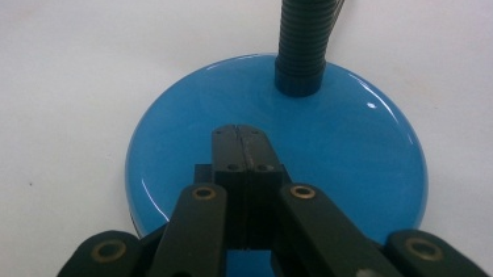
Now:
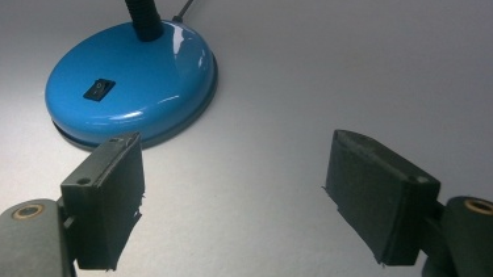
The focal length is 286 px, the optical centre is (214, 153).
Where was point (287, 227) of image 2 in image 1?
out of view
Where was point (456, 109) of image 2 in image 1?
out of view
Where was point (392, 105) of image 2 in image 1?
out of view
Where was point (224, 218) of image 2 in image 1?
out of view
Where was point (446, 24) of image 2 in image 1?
out of view
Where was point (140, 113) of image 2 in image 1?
hidden
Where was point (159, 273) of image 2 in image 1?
out of view
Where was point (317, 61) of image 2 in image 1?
out of view
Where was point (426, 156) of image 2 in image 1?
out of view
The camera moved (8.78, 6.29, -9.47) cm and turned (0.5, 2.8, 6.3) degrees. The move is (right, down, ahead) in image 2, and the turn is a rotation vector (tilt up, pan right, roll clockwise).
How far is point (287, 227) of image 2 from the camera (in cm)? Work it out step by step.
In image 1: out of view, so can't triangulate
Depth ≈ 15.9 cm
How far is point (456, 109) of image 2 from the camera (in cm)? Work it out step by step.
In image 1: out of view, so can't triangulate
Depth ≈ 19.4 cm
